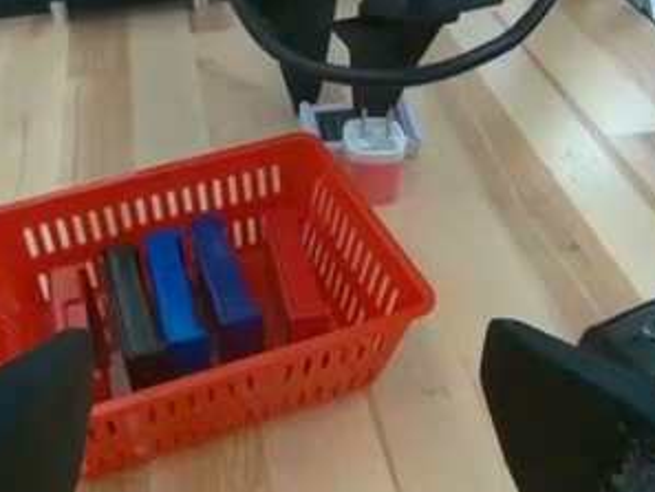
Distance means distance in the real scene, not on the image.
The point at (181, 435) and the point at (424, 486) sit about 9.0 centimeters from each other.
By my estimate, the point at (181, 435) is 25.9 centimeters from the camera.
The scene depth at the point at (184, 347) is 26.3 centimeters.
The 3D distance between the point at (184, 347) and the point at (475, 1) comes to 19.3 centimeters.
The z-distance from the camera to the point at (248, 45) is 49.4 centimeters.
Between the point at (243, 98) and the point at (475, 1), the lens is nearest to the point at (475, 1).
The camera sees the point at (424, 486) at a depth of 26.8 centimeters.
